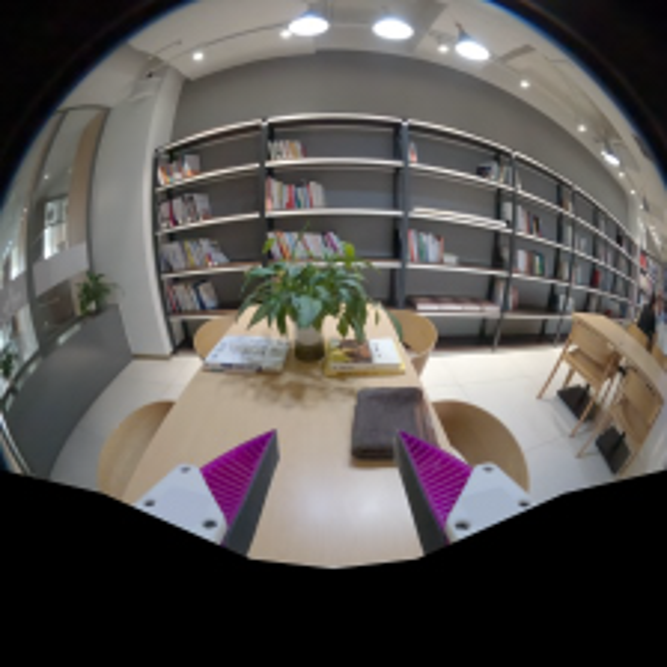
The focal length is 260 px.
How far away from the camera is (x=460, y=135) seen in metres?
1.493

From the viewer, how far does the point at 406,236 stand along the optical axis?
73.38 inches

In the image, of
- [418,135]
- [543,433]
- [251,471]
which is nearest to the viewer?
[251,471]

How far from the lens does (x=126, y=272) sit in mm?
1830

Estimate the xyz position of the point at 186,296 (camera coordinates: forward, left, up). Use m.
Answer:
(2.161, 1.395, 0.343)

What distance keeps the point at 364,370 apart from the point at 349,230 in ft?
5.706

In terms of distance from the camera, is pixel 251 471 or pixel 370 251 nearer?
pixel 251 471

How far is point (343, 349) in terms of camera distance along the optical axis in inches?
31.01

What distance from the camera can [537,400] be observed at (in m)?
1.574

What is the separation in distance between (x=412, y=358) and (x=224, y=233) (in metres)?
2.033

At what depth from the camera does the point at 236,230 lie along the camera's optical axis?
2.119m

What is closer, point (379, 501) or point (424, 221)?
point (379, 501)

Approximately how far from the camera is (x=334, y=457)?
476 millimetres

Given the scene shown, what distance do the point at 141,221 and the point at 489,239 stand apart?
3.259 metres

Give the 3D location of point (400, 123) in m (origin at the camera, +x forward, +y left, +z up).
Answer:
(1.481, -0.518, 1.633)

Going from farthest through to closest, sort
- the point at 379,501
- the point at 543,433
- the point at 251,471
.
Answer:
the point at 543,433, the point at 379,501, the point at 251,471

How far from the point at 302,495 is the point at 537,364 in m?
2.706

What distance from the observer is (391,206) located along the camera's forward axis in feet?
6.678

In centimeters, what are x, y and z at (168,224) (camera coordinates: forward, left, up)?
(184.9, 149.9, 97.5)

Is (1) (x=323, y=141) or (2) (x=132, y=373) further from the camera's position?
(2) (x=132, y=373)

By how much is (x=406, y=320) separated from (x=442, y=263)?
1.112 m

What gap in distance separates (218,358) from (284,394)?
0.851ft

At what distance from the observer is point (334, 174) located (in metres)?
1.910
